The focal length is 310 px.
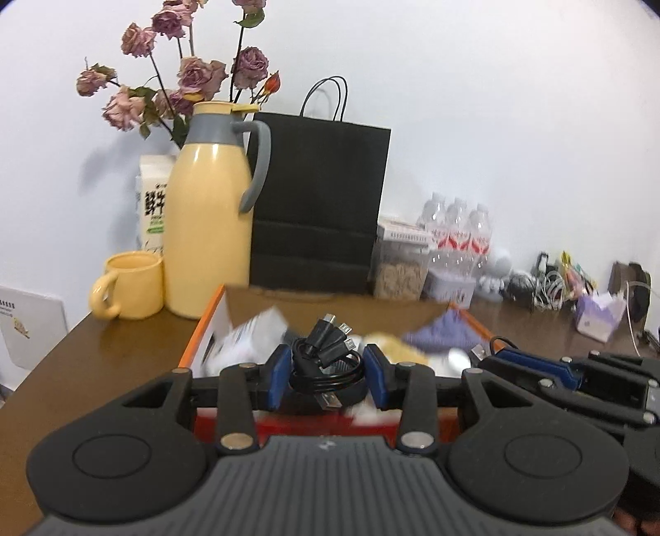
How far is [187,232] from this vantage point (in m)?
0.384

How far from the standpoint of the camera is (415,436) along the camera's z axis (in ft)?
0.201

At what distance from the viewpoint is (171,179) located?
0.374 metres

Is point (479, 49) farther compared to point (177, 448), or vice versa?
point (479, 49)

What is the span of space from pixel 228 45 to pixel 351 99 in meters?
0.303

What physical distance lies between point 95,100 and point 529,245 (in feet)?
3.985

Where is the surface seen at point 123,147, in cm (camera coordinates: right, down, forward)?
(-47.2, -29.5, 54.9)

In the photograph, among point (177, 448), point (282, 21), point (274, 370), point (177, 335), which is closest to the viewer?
point (177, 448)

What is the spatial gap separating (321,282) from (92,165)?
2.044 ft

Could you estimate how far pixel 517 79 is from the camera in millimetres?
585

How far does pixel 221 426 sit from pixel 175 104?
475 millimetres

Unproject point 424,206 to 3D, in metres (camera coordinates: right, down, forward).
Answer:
(0.222, -0.160, 0.678)

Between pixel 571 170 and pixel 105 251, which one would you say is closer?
pixel 105 251

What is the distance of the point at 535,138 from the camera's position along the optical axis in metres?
0.644

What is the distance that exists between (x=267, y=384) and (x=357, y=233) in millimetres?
479

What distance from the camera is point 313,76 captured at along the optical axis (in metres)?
0.556

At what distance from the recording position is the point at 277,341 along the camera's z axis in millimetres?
271

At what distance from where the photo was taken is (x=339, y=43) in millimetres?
534

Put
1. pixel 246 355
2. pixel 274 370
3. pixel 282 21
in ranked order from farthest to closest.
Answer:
pixel 282 21, pixel 246 355, pixel 274 370

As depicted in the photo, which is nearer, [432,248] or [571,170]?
[432,248]

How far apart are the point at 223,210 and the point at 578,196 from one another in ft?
3.265

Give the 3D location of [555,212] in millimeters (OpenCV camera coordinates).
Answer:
(671, -188, 718)

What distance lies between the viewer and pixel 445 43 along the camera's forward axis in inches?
21.50
